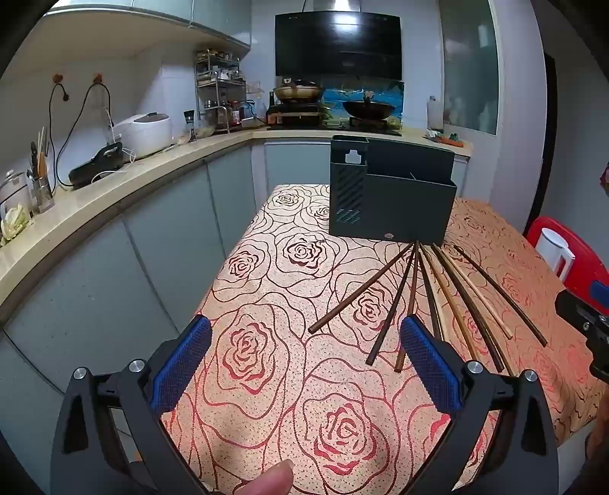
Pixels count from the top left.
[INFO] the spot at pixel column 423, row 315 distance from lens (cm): 24.6
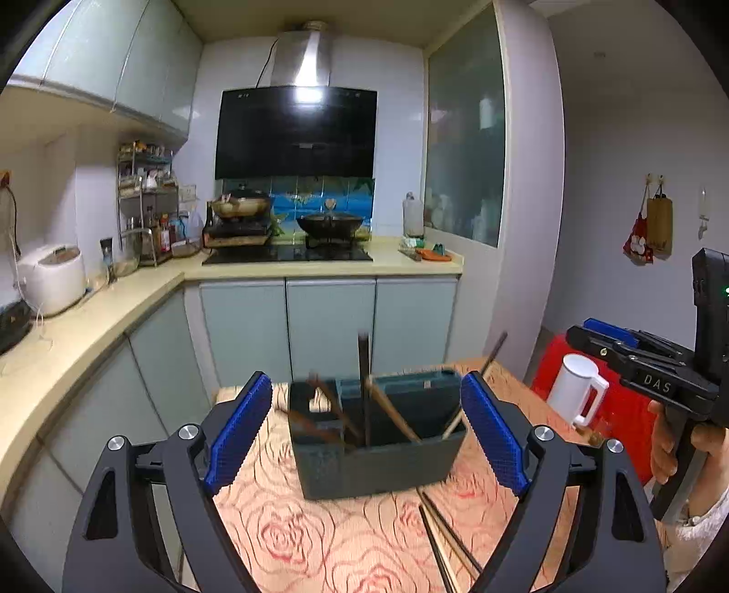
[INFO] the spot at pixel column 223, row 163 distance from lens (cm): 120.2
